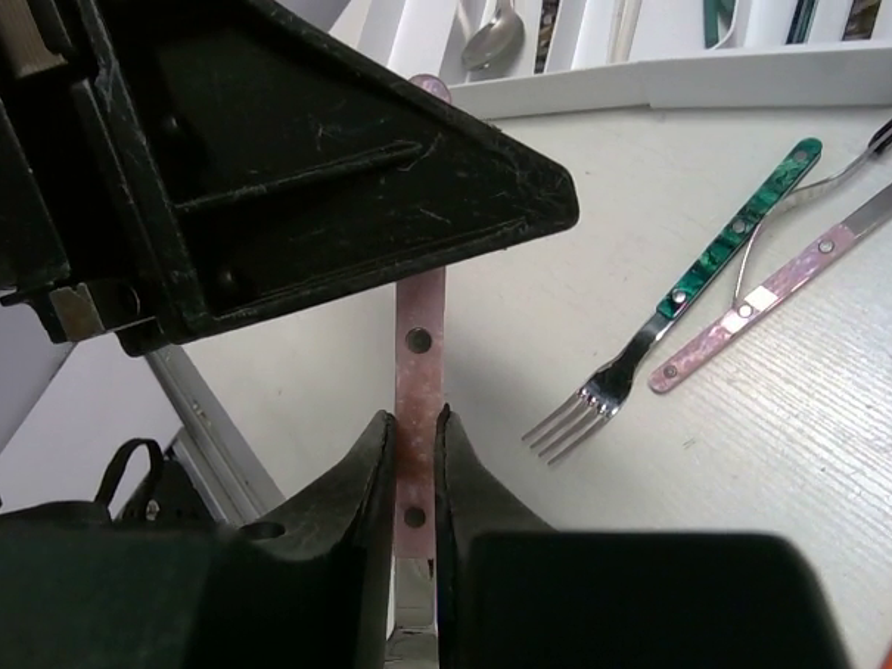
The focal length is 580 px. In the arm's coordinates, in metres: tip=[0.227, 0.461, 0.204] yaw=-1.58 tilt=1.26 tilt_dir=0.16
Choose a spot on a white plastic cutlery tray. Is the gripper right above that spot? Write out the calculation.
White plastic cutlery tray: pixel (754, 69)
Spot straight below the gripper: (419, 426)
Error right in the picture ≈ 0.105 m
Error up in the picture ≈ 0.200 m
Picture right, in the arm's axes = (cos(yaw), sin(yaw)) = (cos(-1.58), sin(-1.58)) = (-0.009, -1.000)
Picture up, in the arm's axes = (-sin(yaw), cos(yaw)) = (1.000, -0.009)
Move = error right × picture right + error up × picture up = 0.105 × (-0.009, -1.000) + 0.200 × (1.000, -0.009) = (0.199, -0.107) m
New position = tip + move = (0.227, 0.461) + (0.199, -0.107) = (0.426, 0.354) m
Distance to move = √(0.199² + (-0.107)²) = 0.226 m
Lined up (within 0.02 m)? 0.226 ≥ 0.02, so no
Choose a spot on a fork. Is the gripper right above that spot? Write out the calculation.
Fork: pixel (599, 398)
Spot straight below the gripper: (419, 426)
Error right in the picture ≈ 0.005 m
Error up in the picture ≈ 0.051 m
Picture right, in the arm's axes = (cos(yaw), sin(yaw)) = (cos(-1.58), sin(-1.58)) = (-0.009, -1.000)
Picture up, in the arm's axes = (-sin(yaw), cos(yaw)) = (1.000, -0.009)
Move = error right × picture right + error up × picture up = 0.005 × (-0.009, -1.000) + 0.051 × (1.000, -0.009) = (0.051, -0.005) m
New position = tip + move = (0.227, 0.461) + (0.051, -0.005) = (0.278, 0.456) m
Distance to move = √(0.051² + (-0.005)²) = 0.051 m
Lined up (within 0.02 m)? 0.051 ≥ 0.02, so no
